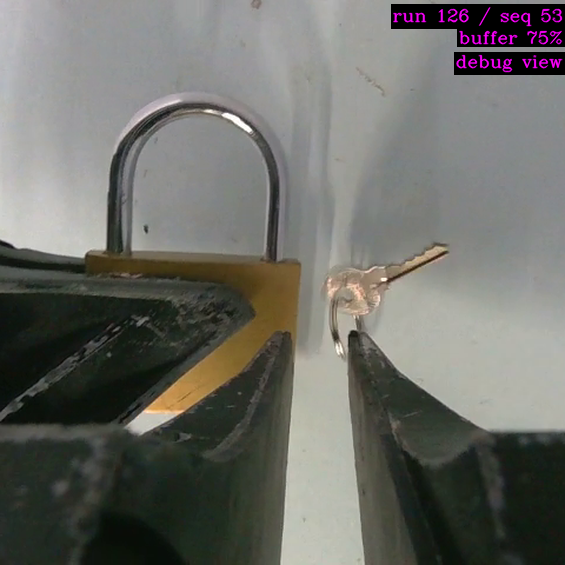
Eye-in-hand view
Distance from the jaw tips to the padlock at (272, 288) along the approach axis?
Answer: 0.02 m
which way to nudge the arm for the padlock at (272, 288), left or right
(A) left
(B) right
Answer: A
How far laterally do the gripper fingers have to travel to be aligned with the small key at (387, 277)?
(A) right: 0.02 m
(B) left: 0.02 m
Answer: A
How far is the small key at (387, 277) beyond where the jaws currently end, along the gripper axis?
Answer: 0.03 m
